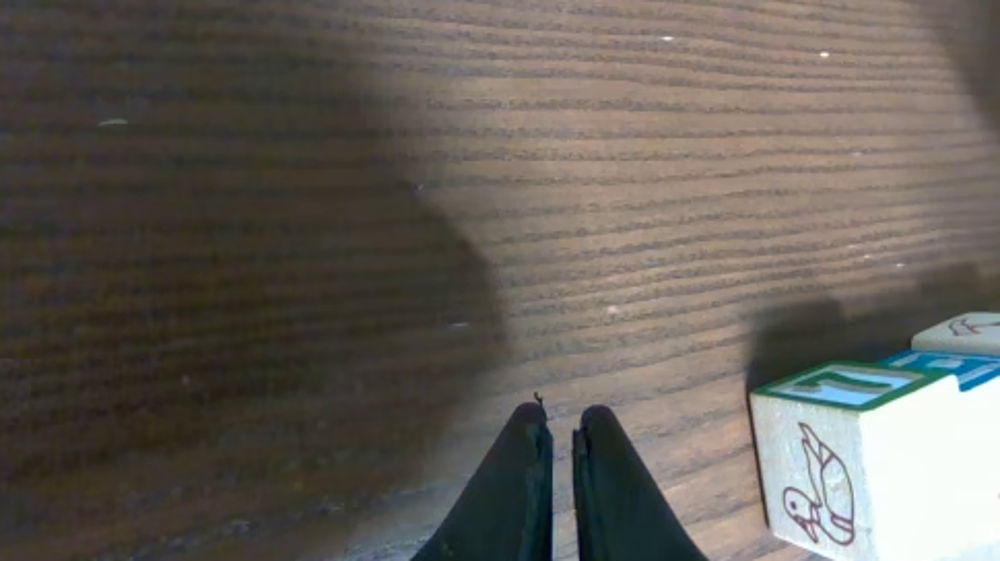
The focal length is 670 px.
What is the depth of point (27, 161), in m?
0.086
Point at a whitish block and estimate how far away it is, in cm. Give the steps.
Location: (873, 491)
Edge pixels: (764, 484), (966, 452)
Size in pixels = √((966 - 764)² + (484 - 452)²) = 205 px
Actual size ≈ 3.9 cm
Distance = focal length · actual size / size in pixels = 670 · 3.9 / 205 = 12.7 cm
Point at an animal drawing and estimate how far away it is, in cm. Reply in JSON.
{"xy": [821, 510], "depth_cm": 13.0}
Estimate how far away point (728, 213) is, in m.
0.146
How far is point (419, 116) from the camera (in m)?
0.113
